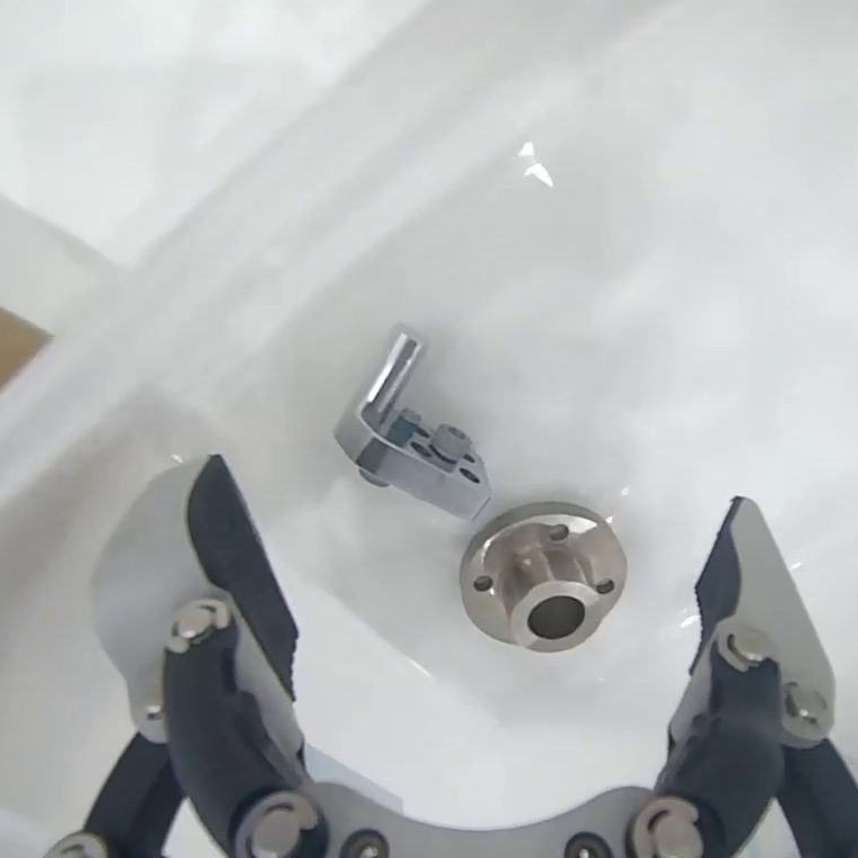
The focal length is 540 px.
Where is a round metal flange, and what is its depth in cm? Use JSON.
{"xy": [546, 568], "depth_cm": 16.5}
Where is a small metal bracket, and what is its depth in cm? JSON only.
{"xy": [392, 445], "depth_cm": 13.7}
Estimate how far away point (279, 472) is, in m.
0.155
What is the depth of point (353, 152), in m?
0.120
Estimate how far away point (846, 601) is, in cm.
20.4
